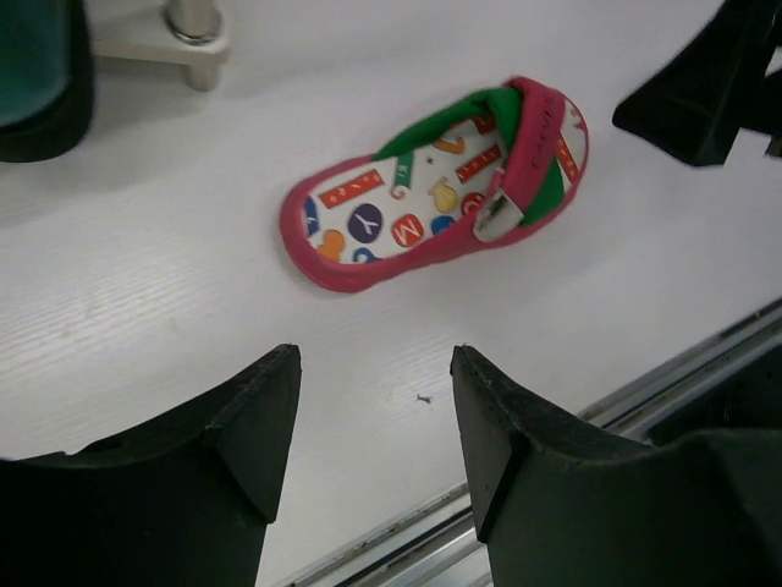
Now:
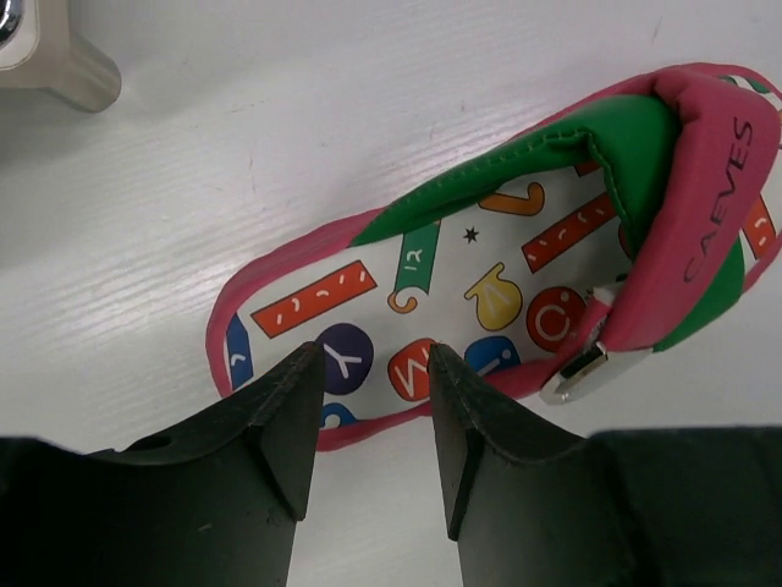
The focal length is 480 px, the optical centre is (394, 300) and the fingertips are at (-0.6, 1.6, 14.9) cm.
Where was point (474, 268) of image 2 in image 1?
[432, 179]
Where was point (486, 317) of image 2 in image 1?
[440, 205]
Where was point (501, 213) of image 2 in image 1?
[444, 151]
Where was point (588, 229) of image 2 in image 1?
[487, 162]
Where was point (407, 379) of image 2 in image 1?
[402, 236]
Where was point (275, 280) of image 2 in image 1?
[330, 177]
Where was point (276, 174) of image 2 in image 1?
[316, 131]
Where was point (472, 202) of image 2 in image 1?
[429, 142]
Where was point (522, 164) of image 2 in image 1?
[457, 113]
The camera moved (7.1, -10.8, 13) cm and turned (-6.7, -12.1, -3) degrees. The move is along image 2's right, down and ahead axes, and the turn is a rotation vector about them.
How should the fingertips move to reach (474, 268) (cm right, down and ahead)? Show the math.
Same point in image 1: (432, 179)
Lens distortion: small
Corrected for the turn = (432, 179) rotated by (6.7, 12.1, 3) degrees = (549, 116)
Shift in y = 116 - 268 = -152 px
Pixels from centre = 116 - 300 = -184 px
Depth = (focal length × move down - pixels from centre × move ahead) / shift = (480 × (-10.8) - (-184) × 13) / (-152) = (-5184 - (-2392)) / (-152) = -2792 / (-152) = 18.4 cm
Right of the camera = (x - centre x) × depth / focal length = (474 - 394) × 18.4 / 480 = 3.1 cm
Down from the camera = (y - centre y) × depth / focal length = (268 - 300) × 18.4 / 480 = -1.2 cm
Offset = (right, down, depth) - fingertips = (3.1, -1.2, 18.4) - (-0.6, 1.6, 14.9) = (3.7, -2.8, 3.5) cm
Between the fingers? no
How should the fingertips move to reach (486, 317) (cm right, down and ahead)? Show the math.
Same point in image 1: (440, 205)
Lens distortion: small
Corrected for the turn = (440, 205) rotated by (6.7, 12.1, 3) degrees = (556, 144)
Shift in y = 144 - 317 = -173 px
Pixels from centre = 144 - 300 = -156 px
Depth = (focal length × move down - pixels from centre × move ahead) / shift = (480 × (-10.8) - (-156) × 13) / (-173) = (-5184 - (-2028)) / (-173) = -3156 / (-173) = 18.2 cm
Right of the camera = (x - centre x) × depth / focal length = (486 - 394) × 18.2 / 480 = 3.5 cm
Down from the camera = (y - centre y) × depth / focal length = (317 - 300) × 18.2 / 480 = 0.6 cm
Offset = (right, down, depth) - fingertips = (3.5, 0.6, 18.2) - (-0.6, 1.6, 14.9) = (4.1, -1.0, 3.3) cm
Between the fingers? no
